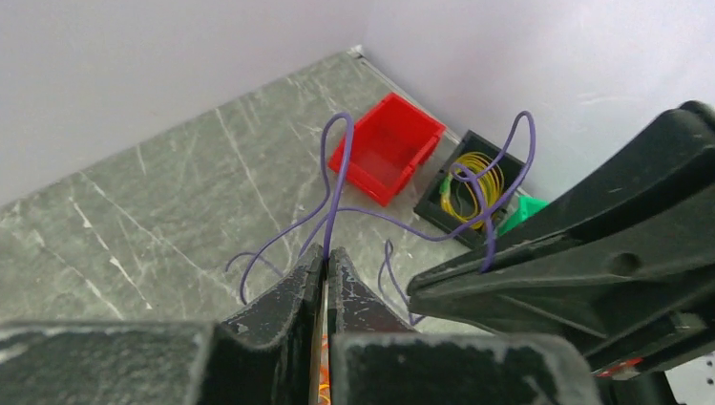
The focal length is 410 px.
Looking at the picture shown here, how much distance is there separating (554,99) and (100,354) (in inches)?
30.73

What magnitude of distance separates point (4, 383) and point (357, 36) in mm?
960

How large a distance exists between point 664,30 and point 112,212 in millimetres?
805

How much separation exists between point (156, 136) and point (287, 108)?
0.236 m

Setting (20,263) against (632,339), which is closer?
(632,339)

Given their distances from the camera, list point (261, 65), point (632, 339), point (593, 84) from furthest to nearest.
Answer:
point (261, 65)
point (593, 84)
point (632, 339)

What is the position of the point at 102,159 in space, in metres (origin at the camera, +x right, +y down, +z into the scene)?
(-0.399, -0.066, 0.628)

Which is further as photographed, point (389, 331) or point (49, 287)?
point (49, 287)

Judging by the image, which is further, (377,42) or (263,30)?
(377,42)

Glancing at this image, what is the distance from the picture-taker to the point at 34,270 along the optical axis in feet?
1.705

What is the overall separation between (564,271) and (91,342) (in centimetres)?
15.4

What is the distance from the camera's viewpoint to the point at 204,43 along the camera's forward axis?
2.052 feet

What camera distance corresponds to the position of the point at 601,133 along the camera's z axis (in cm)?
67.8

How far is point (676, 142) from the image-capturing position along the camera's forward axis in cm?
14.4

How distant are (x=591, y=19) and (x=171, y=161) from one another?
2.211 feet

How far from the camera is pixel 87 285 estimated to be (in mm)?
525

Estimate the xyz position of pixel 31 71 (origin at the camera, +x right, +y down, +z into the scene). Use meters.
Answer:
(-0.386, -0.155, 0.470)

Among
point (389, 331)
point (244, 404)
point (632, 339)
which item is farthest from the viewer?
point (632, 339)

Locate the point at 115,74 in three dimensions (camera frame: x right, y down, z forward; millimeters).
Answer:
(-333, -175, 551)

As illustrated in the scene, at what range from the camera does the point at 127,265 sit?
0.551 m

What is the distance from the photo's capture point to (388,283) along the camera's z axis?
2.046ft

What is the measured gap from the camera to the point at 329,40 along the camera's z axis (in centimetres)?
84.7

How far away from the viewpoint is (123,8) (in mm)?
499
